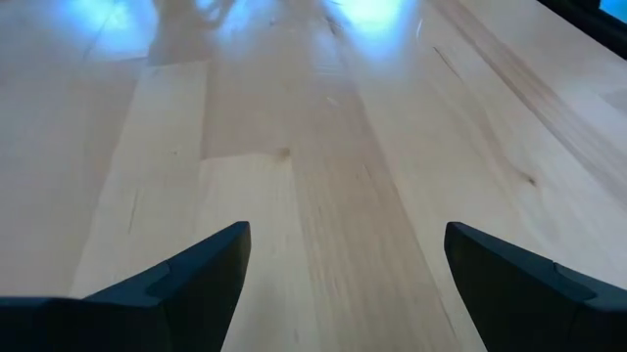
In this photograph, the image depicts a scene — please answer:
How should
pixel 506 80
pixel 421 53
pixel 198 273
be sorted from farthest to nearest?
pixel 421 53
pixel 506 80
pixel 198 273

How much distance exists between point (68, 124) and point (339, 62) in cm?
17.3

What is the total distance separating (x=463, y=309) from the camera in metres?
0.11

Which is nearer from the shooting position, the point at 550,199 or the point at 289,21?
the point at 550,199

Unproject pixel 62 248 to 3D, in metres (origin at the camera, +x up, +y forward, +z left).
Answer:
(-0.030, 0.135, 0.109)

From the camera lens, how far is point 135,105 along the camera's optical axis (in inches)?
7.67

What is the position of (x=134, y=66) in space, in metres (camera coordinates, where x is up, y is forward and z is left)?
(0.079, 0.222, 0.128)

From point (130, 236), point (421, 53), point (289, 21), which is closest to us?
point (130, 236)

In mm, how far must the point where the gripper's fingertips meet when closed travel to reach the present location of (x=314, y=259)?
26

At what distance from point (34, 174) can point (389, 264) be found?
0.18 meters

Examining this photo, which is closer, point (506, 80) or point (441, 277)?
point (441, 277)

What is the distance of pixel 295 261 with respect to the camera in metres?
0.13

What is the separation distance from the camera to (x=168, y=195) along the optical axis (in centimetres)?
15.1

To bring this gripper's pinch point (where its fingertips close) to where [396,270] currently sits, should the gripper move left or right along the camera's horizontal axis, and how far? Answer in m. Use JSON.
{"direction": "right", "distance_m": 0.021}

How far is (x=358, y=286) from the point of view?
0.12 meters

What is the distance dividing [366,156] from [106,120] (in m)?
0.15

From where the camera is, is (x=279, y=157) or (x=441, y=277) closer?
(x=441, y=277)

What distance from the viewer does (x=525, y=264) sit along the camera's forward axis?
0.07 meters

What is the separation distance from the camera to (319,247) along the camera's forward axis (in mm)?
131

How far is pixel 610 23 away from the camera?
0.23 m

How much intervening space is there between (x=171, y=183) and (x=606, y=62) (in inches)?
11.14

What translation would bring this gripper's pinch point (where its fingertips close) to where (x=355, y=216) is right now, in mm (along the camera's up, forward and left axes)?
(3, 31, -7)

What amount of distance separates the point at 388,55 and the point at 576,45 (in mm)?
136

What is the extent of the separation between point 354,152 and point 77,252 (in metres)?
0.13

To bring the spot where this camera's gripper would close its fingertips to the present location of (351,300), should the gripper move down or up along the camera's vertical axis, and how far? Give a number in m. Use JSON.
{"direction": "down", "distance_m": 0.026}

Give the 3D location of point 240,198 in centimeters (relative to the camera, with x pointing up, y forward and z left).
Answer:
(-0.9, 14.9, 3.5)

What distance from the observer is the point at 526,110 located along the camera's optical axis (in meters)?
0.18
